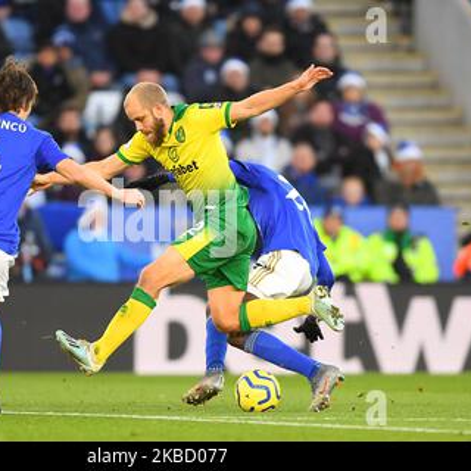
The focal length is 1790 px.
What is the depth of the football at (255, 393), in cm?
1115.6
